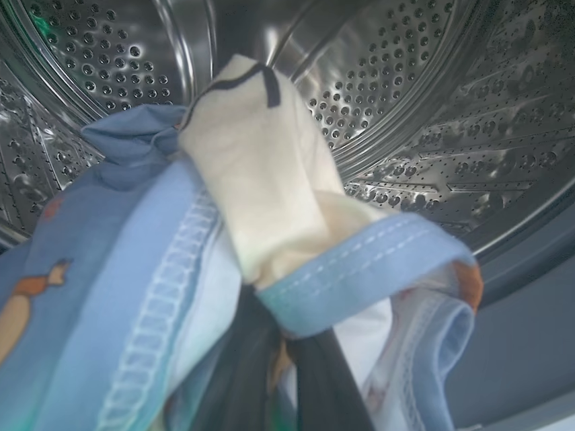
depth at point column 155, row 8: 11.7 in
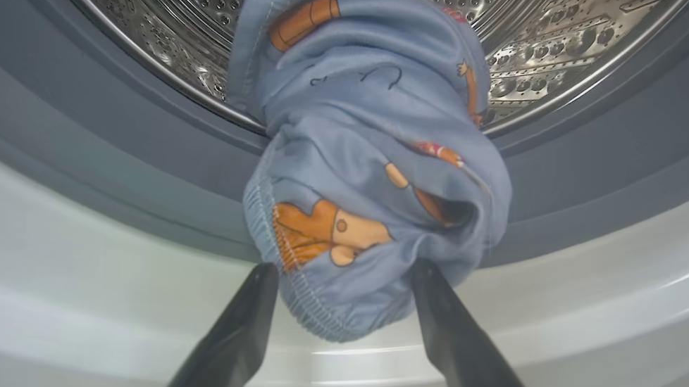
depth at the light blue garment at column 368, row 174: 4.1 in
